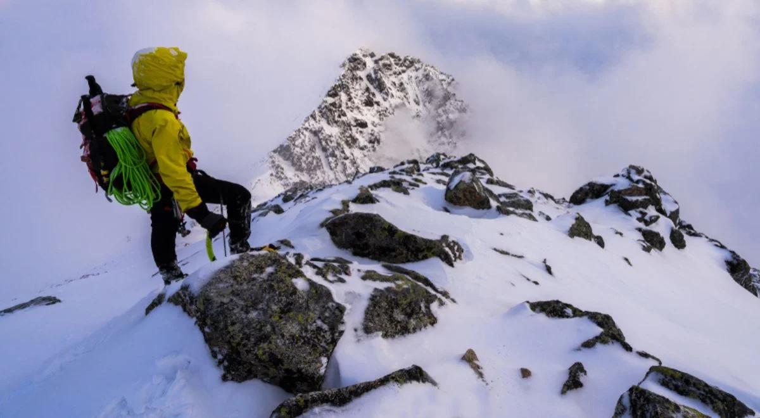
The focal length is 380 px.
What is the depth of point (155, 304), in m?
4.762
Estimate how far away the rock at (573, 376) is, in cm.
434.8
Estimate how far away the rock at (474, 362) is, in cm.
435.2
